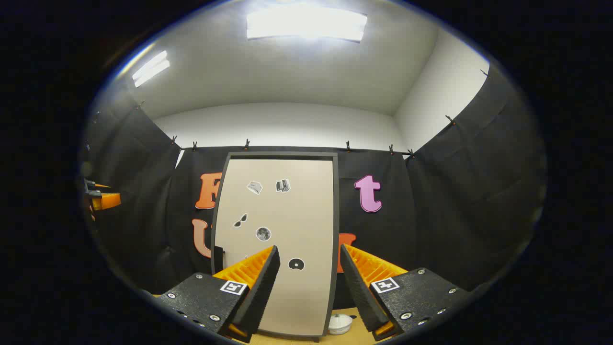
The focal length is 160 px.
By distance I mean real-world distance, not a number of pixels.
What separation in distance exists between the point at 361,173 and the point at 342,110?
4.797 ft

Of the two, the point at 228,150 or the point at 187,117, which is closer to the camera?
the point at 228,150

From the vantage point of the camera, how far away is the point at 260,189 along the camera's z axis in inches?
18.41

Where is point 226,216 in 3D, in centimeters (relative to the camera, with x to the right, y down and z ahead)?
(-25.9, 14.6, 43.1)

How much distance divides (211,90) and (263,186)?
207.5 centimetres

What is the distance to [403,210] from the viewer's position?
804mm

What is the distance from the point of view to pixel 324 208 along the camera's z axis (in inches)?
17.31

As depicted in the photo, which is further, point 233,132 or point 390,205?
point 233,132

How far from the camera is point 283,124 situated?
5.860 ft

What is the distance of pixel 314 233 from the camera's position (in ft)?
1.33

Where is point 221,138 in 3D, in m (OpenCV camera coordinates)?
(-1.030, -0.517, 1.588)

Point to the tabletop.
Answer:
(357, 332)

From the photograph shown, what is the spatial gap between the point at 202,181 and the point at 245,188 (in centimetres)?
68.9

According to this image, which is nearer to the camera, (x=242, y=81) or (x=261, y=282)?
(x=261, y=282)

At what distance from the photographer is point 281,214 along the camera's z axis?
429 mm

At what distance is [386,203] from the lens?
2.720 ft

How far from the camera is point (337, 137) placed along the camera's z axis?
171.7 centimetres

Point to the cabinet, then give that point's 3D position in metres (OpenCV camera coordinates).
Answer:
(303,224), at (-0.010, 0.153, 0.417)
